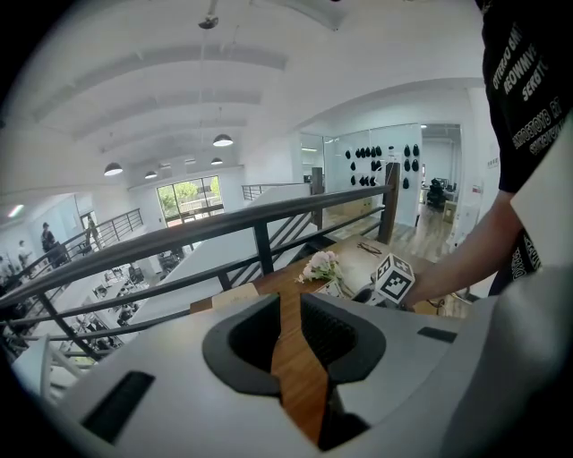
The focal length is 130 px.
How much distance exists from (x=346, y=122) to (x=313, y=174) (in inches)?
76.61

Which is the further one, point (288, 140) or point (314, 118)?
point (288, 140)

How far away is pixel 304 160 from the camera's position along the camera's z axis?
4268 millimetres

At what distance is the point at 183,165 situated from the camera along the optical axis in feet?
15.271

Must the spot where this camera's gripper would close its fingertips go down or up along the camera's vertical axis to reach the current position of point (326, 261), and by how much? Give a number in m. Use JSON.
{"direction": "down", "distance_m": 0.085}

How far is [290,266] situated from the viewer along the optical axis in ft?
2.077

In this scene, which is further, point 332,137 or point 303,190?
point 332,137

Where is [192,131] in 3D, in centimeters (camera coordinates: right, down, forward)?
(-345.2, -348.2, 368.0)

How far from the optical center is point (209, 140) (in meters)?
4.737

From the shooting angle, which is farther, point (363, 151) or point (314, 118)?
point (363, 151)

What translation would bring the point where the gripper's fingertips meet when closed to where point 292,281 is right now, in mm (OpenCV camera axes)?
(7, 167, 427)

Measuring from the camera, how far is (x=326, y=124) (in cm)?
294.9

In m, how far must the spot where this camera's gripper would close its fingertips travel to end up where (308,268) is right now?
0.440

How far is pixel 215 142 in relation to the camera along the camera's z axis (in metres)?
2.870

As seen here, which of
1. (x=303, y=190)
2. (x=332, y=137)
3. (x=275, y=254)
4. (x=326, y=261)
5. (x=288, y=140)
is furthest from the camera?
(x=332, y=137)

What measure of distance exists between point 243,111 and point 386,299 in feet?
17.997

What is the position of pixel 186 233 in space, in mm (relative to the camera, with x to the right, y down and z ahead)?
(-369, 21, 425)

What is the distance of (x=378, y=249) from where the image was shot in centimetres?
67.3

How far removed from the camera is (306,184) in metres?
2.545

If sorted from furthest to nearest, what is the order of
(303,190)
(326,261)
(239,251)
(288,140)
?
(288,140) > (303,190) > (239,251) > (326,261)

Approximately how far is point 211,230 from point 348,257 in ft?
2.105

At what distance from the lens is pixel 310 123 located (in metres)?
2.408

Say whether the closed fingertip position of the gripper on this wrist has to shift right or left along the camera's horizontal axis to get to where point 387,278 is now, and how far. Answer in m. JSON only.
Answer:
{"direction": "right", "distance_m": 0.197}

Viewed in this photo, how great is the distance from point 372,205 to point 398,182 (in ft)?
8.029

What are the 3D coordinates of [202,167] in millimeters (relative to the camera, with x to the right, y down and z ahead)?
(-3924, -2770, 5309)

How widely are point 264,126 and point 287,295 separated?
14.723 ft

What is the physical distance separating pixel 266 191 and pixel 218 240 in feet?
3.493
